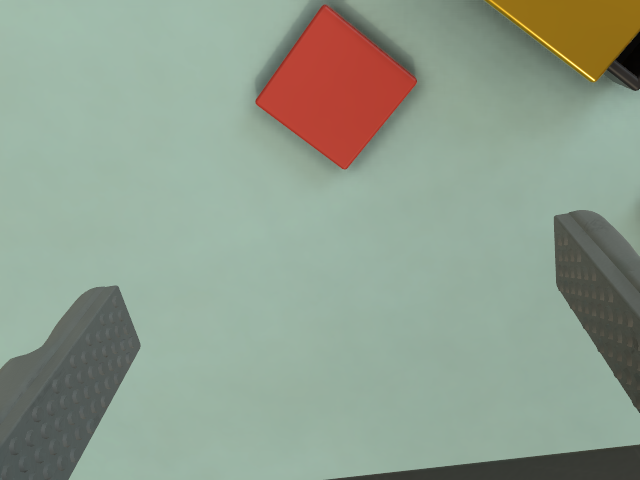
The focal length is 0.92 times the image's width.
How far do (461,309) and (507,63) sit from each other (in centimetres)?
13.3

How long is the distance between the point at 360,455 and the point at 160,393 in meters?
0.133

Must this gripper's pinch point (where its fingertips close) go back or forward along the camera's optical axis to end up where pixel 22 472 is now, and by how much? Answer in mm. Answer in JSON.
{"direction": "back", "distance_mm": 45}

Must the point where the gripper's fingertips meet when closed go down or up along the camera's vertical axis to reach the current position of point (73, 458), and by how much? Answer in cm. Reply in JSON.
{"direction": "down", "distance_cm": 3.4}

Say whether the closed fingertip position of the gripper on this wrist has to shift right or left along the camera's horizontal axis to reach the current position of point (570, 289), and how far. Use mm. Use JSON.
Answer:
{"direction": "right", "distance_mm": 54}

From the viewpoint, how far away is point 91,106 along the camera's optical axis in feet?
0.958

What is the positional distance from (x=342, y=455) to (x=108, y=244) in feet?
0.644

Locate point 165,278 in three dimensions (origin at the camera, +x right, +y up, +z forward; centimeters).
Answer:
(-8.6, -2.2, 33.1)

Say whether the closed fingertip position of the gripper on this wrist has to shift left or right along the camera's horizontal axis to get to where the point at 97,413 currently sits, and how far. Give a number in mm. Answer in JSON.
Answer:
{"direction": "left", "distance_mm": 54}

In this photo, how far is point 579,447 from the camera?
0.368 m

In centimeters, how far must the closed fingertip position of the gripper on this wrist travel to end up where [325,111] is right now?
14.4

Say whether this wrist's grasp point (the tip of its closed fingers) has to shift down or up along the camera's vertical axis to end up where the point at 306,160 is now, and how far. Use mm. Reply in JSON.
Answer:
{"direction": "up", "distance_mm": 52}

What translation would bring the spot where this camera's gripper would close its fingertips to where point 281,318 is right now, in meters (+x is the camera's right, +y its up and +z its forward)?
(-0.025, -0.033, 0.186)

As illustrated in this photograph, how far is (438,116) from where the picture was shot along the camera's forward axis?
286 millimetres

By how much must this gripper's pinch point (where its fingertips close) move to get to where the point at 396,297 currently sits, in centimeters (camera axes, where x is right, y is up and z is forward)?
(3.9, -2.1, 17.7)

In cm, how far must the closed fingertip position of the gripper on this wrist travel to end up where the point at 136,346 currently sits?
5.6

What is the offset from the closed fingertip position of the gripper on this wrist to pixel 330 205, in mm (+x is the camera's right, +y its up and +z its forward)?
(2, 29, 156)

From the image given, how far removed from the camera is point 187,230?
31.8 cm

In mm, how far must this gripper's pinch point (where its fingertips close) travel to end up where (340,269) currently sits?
171

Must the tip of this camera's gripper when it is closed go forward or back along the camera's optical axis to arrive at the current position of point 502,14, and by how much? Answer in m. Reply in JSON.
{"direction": "forward", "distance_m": 0.087}
